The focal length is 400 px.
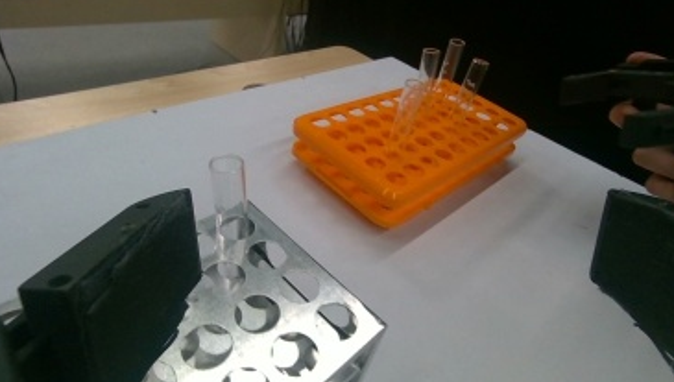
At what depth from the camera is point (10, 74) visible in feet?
4.308

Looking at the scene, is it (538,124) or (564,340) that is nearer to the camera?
(564,340)

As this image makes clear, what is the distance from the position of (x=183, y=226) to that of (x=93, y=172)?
28.9cm

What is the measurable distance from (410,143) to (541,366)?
197 millimetres

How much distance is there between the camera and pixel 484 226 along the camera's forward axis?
0.360 metres

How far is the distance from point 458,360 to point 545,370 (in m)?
0.060

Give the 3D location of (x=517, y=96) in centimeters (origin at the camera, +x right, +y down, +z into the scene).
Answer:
(50.5, -26.3, 109.7)

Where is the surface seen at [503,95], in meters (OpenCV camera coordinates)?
(0.477, -0.275, 1.131)

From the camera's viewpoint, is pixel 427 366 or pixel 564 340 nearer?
pixel 427 366

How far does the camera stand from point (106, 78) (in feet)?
5.680

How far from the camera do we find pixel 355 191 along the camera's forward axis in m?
0.330

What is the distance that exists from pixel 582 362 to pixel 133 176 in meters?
0.359

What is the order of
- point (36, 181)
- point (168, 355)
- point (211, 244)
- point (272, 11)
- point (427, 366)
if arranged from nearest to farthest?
point (168, 355)
point (211, 244)
point (427, 366)
point (36, 181)
point (272, 11)

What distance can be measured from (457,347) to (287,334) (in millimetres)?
142

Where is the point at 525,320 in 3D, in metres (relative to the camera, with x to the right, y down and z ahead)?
(0.136, 0.093, 0.282)

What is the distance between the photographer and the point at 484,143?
1.247 feet

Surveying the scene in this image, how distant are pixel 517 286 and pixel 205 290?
0.242 metres

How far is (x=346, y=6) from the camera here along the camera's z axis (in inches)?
55.76

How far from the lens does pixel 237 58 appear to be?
2.092m

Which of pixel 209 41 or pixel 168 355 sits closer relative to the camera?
pixel 168 355

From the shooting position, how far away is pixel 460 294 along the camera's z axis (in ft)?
0.957

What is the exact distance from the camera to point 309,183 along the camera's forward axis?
0.360 m

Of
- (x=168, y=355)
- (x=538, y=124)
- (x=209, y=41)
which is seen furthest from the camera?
(x=209, y=41)
